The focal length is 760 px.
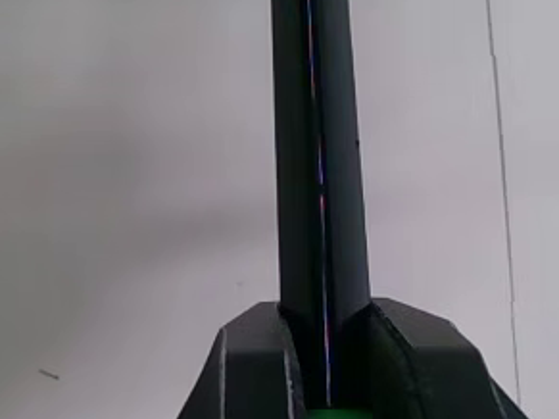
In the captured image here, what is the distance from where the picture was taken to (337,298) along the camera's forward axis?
0.092 meters

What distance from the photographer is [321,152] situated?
0.098 m

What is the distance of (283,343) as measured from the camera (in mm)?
78

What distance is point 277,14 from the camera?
106mm

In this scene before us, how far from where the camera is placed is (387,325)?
8.3 cm

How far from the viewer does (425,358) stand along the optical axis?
0.244ft

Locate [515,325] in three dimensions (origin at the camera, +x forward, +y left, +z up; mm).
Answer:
(313, -95, -47)

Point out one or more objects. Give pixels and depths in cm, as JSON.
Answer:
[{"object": "thin black marker", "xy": [315, 79], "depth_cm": 10.0}]

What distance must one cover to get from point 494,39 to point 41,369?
21.7 centimetres

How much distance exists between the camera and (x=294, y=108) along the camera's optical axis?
0.329 feet

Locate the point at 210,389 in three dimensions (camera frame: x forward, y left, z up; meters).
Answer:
(0.071, 0.006, -0.017)

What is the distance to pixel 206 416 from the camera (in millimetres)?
67
